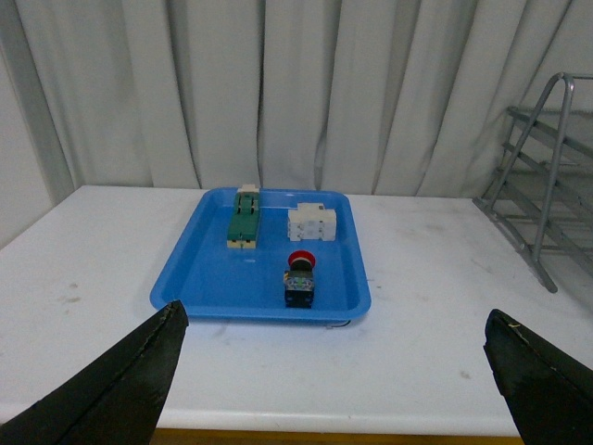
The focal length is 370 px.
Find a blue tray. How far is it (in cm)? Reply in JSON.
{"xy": [225, 283], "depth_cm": 50.6}
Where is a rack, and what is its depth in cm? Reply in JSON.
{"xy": [544, 178], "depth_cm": 53.3}
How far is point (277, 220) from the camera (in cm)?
65.5
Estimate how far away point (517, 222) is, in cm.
63.9
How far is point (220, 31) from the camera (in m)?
0.575
